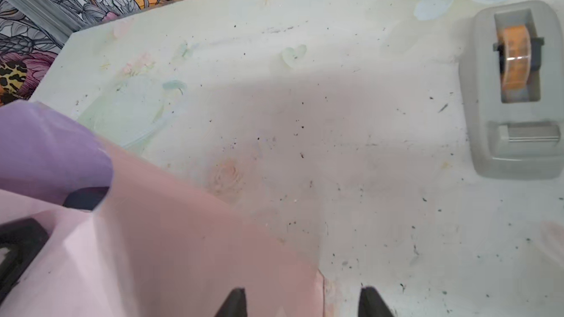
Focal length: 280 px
Along the gripper's own axes, the grey tape dispenser @ (516, 92) is offset from the fingertips by 15.2 centimetres to the right, 2.7 centimetres up and 12.8 centimetres forward.
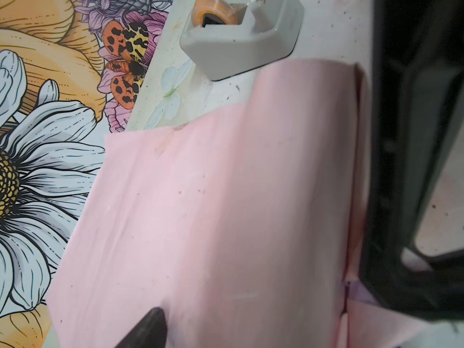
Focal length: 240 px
Along the gripper's own axes, the small grey tape dispenser @ (242, 30) is offset from the fingertips by 1.0 centimetres to the left, 10.3 centimetres up and 18.8 centimetres forward.
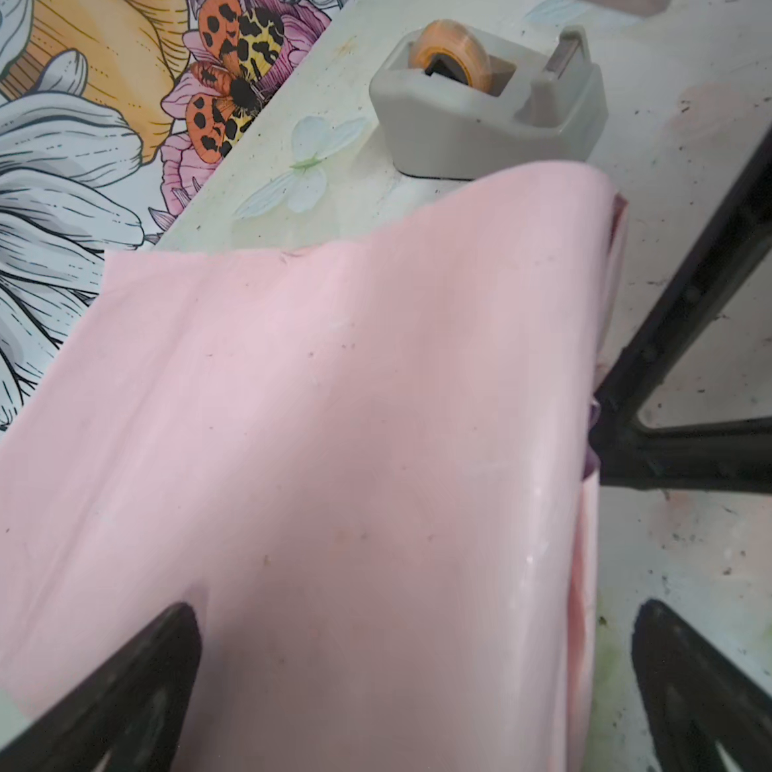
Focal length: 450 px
Along the gripper's own axes, the small grey tape dispenser @ (486, 110) is offset from the fingertips by 3.6 centimetres to the right, 9.8 centimetres up and 18.6 centimetres forward.
